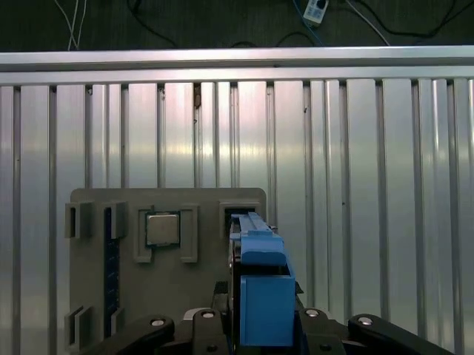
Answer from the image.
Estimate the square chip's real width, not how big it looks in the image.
~3.2cm.
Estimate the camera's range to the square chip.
~30.0cm.
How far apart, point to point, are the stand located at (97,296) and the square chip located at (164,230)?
~10.1cm.
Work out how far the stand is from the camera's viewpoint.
~30.5cm.
